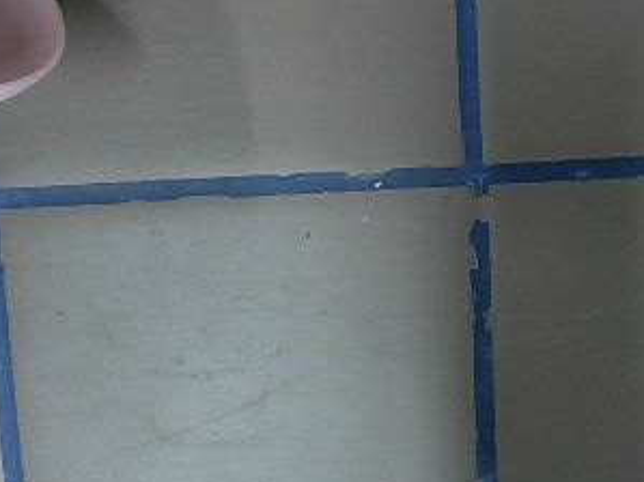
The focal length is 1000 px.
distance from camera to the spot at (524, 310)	494mm.
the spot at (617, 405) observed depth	497mm.
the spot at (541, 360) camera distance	496mm.
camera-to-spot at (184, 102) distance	492mm.
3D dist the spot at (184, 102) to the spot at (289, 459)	187mm.
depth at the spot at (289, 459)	510mm.
